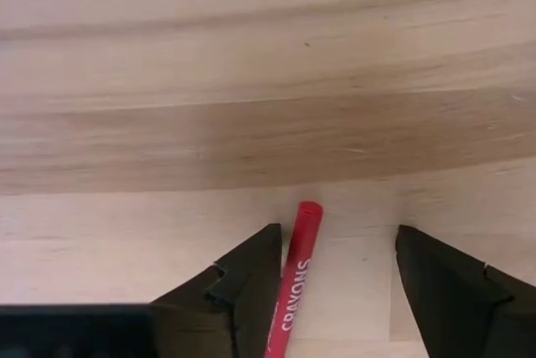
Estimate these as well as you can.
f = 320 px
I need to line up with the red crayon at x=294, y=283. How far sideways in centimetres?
left by 1.7
